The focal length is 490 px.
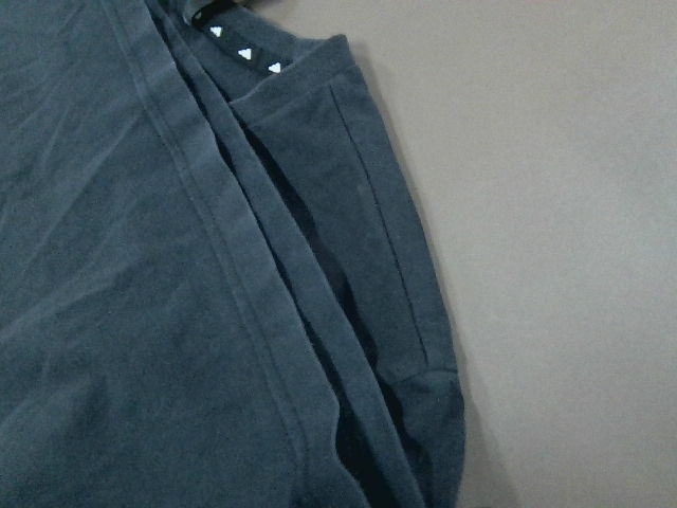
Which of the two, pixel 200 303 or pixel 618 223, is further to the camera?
pixel 200 303

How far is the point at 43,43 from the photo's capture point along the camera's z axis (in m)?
0.264

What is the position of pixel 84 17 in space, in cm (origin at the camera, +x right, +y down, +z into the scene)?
(-13.8, -12.7, 26.3)

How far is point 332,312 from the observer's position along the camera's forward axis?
172 millimetres

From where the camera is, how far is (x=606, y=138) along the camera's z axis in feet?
0.564

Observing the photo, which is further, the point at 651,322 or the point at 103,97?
the point at 103,97

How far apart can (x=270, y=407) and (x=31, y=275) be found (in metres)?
0.128

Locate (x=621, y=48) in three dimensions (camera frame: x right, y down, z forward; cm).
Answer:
(10.5, -7.6, 18.1)

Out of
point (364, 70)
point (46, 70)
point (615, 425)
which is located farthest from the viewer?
point (46, 70)

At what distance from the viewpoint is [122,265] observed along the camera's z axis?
0.660ft

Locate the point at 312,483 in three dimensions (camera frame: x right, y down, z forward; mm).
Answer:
(-9, 72, 153)

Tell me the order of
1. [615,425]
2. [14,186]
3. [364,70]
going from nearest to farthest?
[615,425], [364,70], [14,186]

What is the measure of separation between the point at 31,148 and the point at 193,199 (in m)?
0.103

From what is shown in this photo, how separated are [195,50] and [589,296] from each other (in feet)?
0.671

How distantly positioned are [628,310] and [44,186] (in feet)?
0.808

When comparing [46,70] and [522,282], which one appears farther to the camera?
[46,70]

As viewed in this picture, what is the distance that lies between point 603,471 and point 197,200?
0.562 ft

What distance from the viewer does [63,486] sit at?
6.71 inches

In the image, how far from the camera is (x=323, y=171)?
19.5 centimetres

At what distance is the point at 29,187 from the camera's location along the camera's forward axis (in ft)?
0.762

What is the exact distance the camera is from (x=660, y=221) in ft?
0.518

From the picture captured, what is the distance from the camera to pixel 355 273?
17.8 centimetres

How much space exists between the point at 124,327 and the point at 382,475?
0.367 ft
